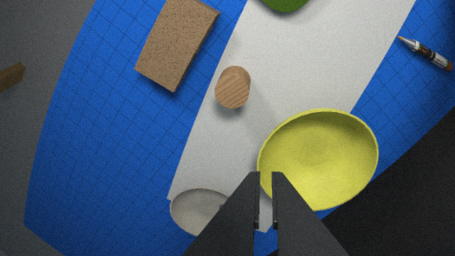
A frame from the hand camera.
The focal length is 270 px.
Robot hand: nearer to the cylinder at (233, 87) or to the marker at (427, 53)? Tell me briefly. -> The cylinder — that one's closer.
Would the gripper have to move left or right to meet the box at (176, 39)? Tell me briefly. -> From what I can see, left.
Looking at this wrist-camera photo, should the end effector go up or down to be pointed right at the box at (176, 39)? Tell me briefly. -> In the picture, up.
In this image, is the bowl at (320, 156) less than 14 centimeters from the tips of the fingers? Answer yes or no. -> no
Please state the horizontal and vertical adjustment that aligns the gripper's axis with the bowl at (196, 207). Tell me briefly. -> Move the gripper 13.1 centimeters to the left and 28.9 centimeters down.
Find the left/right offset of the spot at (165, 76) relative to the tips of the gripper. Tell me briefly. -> Approximately 13.2 centimeters to the left.
